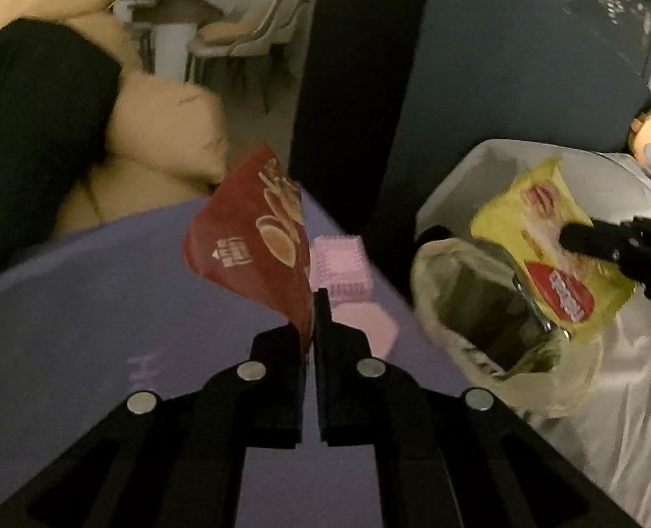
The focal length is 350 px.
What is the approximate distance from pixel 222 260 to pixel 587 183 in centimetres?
52.8

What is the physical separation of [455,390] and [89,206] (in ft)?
1.832

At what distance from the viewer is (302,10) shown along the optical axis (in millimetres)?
2255

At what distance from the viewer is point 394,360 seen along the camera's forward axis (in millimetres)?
309

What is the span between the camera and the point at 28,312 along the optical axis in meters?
0.266

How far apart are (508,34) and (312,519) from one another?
2.010ft

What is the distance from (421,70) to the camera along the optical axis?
389mm

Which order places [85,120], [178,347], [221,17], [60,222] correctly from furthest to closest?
[221,17]
[85,120]
[60,222]
[178,347]

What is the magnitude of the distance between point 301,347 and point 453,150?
503 millimetres

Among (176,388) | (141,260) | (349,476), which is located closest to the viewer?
(349,476)

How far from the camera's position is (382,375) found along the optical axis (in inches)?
3.17

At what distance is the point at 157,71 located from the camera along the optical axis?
2.210 meters

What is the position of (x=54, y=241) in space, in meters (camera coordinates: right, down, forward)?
(-0.342, -0.018, 0.342)

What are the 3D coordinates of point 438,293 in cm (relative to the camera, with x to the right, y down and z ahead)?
(13.3, 3.6, 39.6)

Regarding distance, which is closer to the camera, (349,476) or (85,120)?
(349,476)

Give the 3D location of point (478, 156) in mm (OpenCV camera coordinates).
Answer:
(248, -165, 498)

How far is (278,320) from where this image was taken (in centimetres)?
33.0

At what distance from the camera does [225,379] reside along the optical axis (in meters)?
0.078

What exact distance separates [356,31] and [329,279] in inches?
17.52

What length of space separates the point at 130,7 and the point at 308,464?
2.906m

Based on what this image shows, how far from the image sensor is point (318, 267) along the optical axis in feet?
1.110

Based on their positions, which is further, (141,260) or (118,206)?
(118,206)

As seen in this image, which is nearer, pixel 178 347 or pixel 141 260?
pixel 178 347
